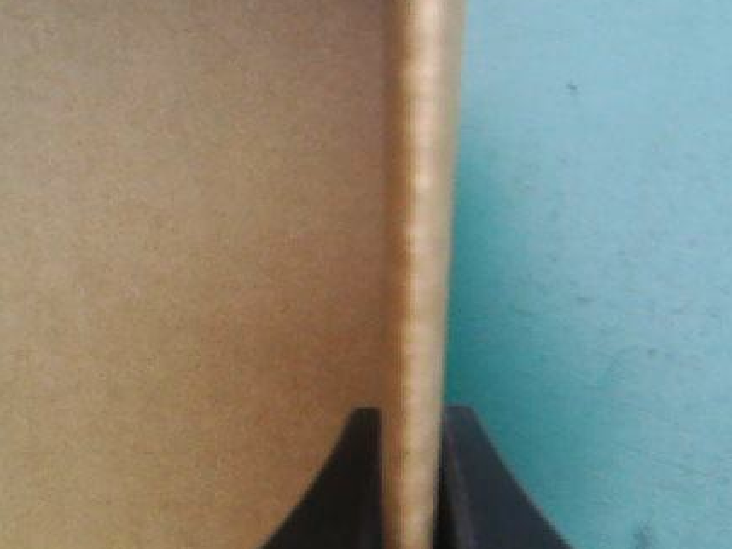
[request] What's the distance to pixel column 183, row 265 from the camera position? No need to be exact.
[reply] 0.17m.
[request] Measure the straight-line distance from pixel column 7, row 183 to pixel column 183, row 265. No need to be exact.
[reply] 0.04m.
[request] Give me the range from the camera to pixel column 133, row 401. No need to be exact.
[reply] 0.18m.
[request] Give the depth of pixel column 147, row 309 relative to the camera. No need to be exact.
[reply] 0.18m.
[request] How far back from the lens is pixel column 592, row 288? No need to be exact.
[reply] 0.27m.
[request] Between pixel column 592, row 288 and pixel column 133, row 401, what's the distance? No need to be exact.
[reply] 0.15m.
